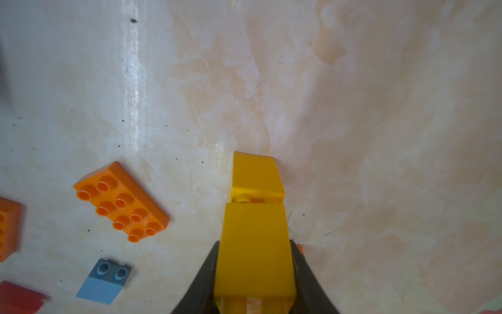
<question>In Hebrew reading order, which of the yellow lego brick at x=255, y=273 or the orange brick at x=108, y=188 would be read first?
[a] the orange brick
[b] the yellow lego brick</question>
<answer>[b]</answer>
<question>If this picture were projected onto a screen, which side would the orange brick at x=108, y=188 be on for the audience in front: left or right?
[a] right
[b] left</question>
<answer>[b]</answer>
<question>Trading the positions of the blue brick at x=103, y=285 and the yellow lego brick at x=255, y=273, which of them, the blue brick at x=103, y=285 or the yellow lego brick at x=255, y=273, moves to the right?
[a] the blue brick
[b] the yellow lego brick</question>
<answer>[a]</answer>
